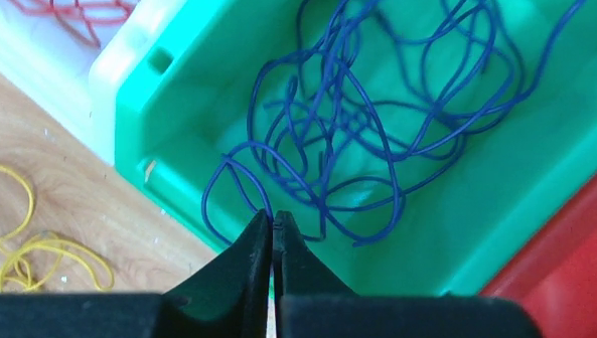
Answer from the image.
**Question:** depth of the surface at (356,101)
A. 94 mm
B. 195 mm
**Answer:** B

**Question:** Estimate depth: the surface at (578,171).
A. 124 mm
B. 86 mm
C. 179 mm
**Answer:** A

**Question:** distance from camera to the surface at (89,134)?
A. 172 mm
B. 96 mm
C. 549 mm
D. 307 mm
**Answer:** A

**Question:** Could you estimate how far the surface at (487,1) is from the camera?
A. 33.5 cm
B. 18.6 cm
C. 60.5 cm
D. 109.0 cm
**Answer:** B

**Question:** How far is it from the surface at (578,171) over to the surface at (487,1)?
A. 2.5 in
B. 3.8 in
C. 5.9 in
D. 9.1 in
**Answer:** B

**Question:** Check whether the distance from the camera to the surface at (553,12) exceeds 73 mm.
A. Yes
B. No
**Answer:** A

